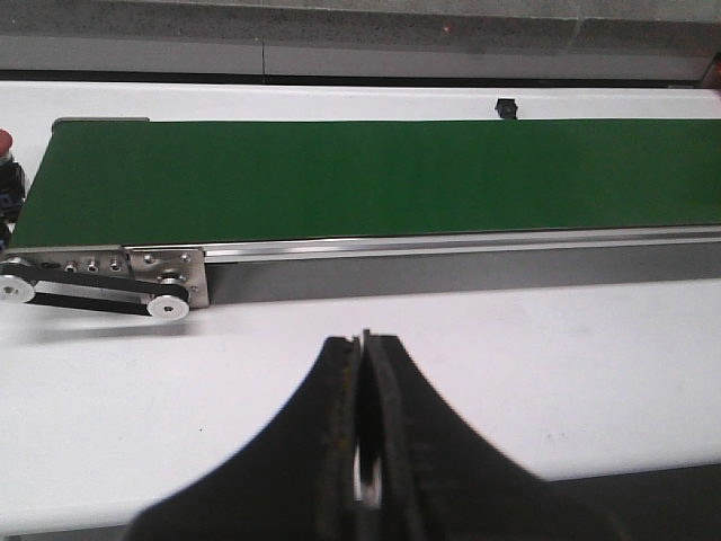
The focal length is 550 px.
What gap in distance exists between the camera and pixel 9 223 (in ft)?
1.57

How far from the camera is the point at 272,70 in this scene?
2.180ft

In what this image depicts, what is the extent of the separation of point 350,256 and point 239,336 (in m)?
0.10

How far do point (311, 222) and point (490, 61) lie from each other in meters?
0.40

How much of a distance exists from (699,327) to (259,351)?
361mm

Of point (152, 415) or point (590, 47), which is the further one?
point (590, 47)

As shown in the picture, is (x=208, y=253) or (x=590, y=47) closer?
(x=208, y=253)

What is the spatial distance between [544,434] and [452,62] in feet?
1.53

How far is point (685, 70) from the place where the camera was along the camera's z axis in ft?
2.43

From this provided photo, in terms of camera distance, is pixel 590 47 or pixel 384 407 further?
pixel 590 47

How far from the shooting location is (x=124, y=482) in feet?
1.12

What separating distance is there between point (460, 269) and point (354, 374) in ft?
1.30

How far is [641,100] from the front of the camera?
0.72 meters

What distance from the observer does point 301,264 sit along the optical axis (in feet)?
1.56

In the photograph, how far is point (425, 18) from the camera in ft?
2.06

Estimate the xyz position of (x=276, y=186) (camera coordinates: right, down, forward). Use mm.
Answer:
(-68, -47, 441)

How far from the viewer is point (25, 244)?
0.38 metres

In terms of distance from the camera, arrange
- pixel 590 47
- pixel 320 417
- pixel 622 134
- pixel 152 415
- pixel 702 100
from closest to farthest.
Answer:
1. pixel 320 417
2. pixel 152 415
3. pixel 622 134
4. pixel 590 47
5. pixel 702 100

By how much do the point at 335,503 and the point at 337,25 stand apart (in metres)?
0.63

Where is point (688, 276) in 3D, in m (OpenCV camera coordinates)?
(0.297, 0.028, 0.506)

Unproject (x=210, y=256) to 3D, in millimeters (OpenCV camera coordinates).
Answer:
(-109, 8, 398)

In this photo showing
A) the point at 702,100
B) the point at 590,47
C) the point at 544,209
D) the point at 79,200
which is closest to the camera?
the point at 79,200

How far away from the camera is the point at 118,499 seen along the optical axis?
33.6 centimetres
